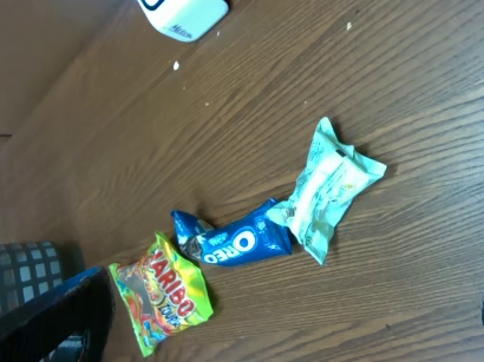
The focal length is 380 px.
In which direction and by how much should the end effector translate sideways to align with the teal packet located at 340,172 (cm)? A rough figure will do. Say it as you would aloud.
right: four centimetres

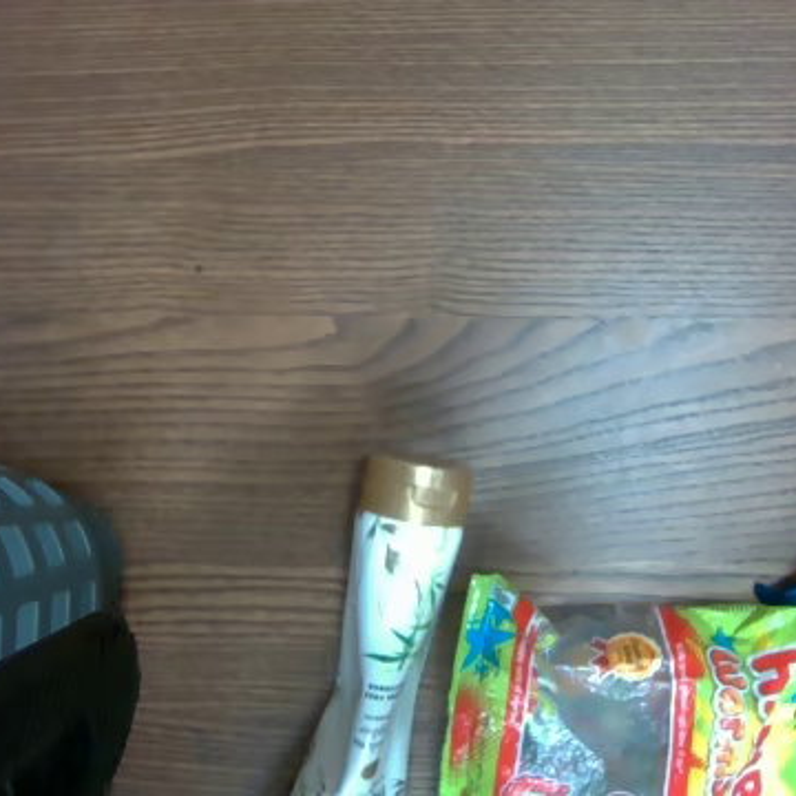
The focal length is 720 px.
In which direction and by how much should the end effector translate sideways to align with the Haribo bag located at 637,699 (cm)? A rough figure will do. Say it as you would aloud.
right: six centimetres

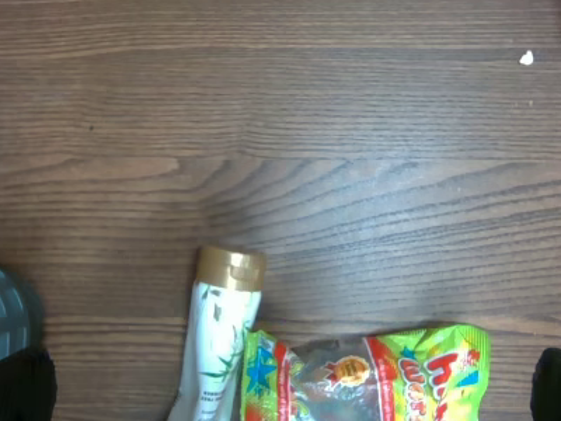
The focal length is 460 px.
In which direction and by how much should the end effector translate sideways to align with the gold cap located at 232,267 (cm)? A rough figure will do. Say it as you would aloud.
left: four centimetres

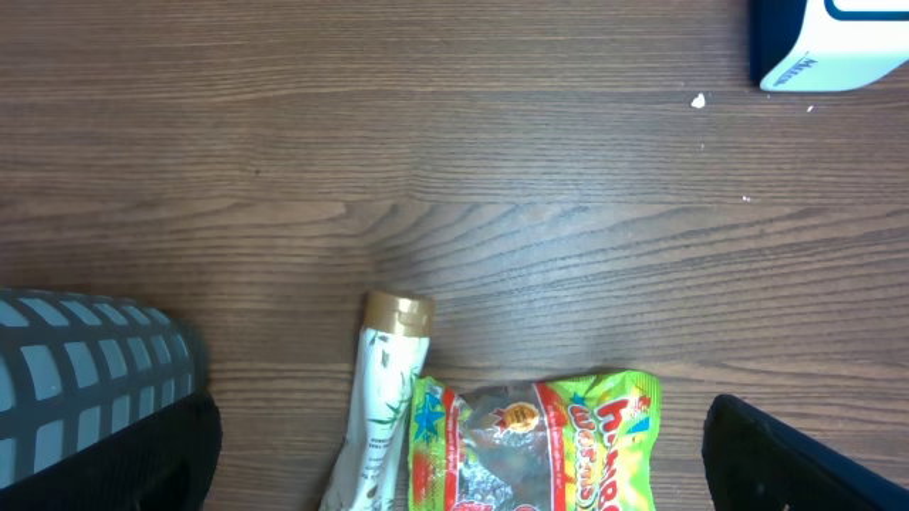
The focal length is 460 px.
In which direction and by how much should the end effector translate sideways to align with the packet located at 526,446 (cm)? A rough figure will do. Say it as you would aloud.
right: five centimetres

